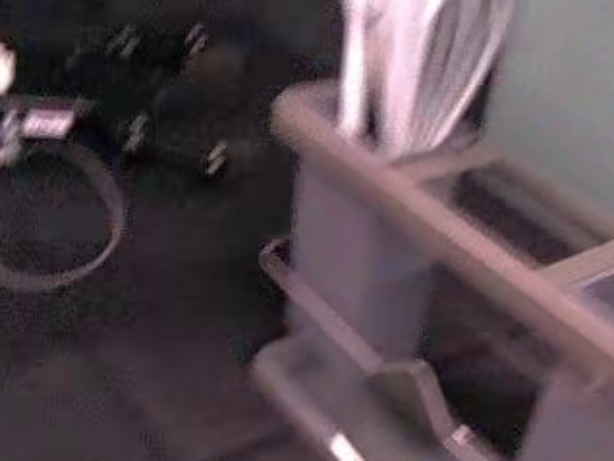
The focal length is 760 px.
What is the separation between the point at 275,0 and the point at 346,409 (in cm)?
64.6

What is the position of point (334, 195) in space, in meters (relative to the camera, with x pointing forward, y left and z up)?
(0.325, -0.013, 0.014)

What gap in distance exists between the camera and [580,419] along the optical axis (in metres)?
0.238

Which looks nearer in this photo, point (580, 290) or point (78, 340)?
point (580, 290)

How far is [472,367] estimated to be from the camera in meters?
0.447

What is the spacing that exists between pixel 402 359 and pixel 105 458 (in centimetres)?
14.9

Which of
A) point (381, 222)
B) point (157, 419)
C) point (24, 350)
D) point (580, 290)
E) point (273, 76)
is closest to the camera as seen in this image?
point (580, 290)

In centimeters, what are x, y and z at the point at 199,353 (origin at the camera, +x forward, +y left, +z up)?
(42.9, 5.9, -7.0)

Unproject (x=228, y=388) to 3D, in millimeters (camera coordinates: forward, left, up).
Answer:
(407, 41, -85)

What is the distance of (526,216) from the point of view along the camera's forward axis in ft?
0.937

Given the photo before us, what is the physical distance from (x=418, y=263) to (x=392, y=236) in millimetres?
26

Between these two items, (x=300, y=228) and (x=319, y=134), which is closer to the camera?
(x=319, y=134)

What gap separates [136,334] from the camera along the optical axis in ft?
1.434

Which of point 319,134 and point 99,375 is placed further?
point 99,375

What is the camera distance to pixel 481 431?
40.2 cm

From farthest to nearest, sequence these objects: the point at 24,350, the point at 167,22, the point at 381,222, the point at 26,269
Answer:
the point at 167,22 > the point at 26,269 > the point at 24,350 > the point at 381,222

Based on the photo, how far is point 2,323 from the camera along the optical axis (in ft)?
1.425

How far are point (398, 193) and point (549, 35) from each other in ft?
2.365

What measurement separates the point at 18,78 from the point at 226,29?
1.703ft

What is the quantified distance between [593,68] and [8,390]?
0.725 meters

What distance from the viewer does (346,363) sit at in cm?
35.1

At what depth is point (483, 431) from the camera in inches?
15.81

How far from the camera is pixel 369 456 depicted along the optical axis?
0.365 meters
